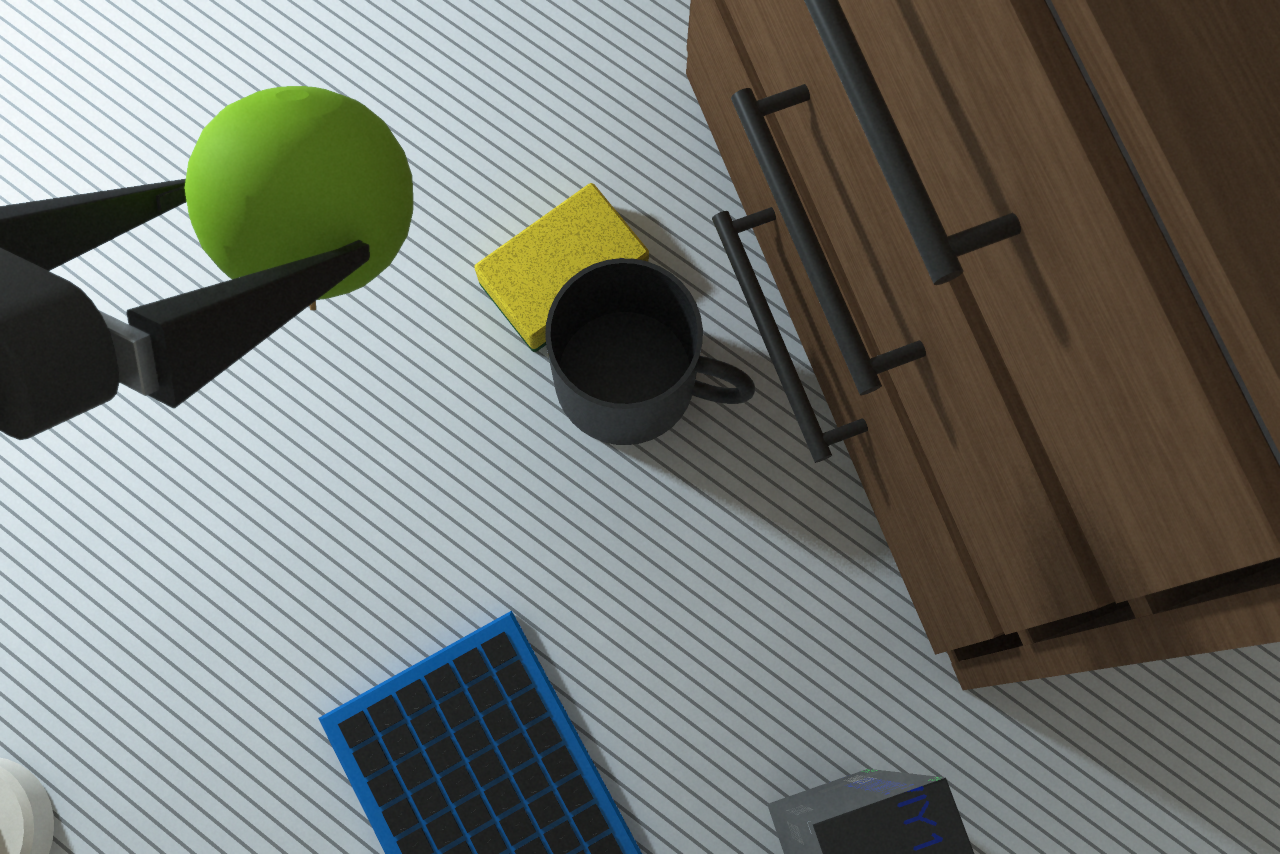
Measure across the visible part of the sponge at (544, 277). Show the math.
Physical span ~ 9.7 cm
Endpoints: (501, 312), (621, 217)
Span in the image = sqrt((621 - 501)**2 + (312 - 217)**2) = 153 px
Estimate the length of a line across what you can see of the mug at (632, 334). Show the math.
Physical span ~ 11.1 cm
Endpoints: (603, 261), (670, 427)
Span in the image = sqrt((670 - 603)**2 + (427 - 261)**2) = 179 px
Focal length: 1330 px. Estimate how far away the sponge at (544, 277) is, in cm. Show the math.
Distance from the camera = focal length * physical span / span in the image = 1330 * 9.7 / 153 = 84.3 cm
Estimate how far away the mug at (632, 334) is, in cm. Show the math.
Distance from the camera = focal length * physical span / span in the image = 1330 * 11.1 / 179 = 82.5 cm
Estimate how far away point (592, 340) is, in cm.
85.2
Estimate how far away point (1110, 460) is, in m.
0.458
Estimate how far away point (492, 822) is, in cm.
77.3
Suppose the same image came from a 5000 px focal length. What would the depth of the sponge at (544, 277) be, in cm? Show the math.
Distance from the camera = focal length * physical span / span in the image = 5000 * 9.7 / 153 = 317.0 cm
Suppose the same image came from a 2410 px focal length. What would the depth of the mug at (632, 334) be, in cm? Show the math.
Distance from the camera = focal length * physical span / span in the image = 2410 * 11.1 / 179 = 149.4 cm
